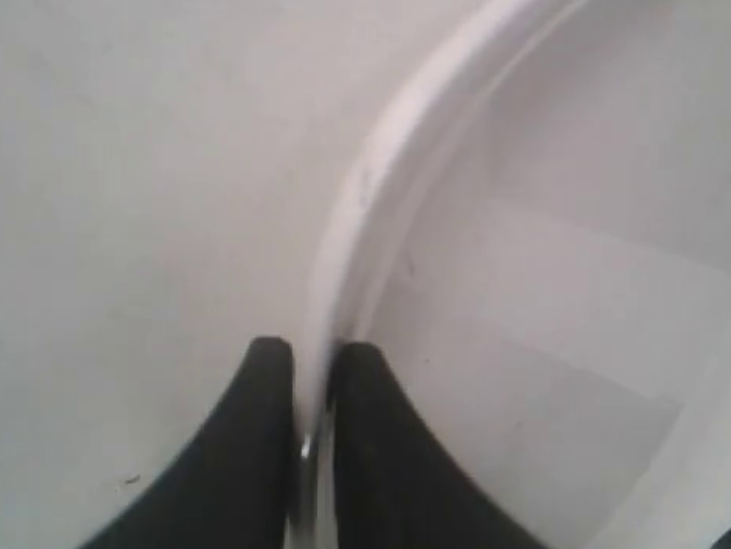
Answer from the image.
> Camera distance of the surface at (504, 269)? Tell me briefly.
In camera coordinates, the surface at (504, 269) has a depth of 18.0cm.
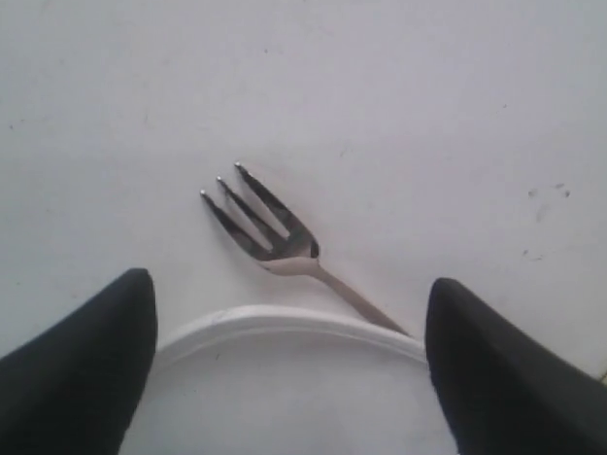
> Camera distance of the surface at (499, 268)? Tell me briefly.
In camera coordinates, the surface at (499, 268) has a depth of 23.1cm.
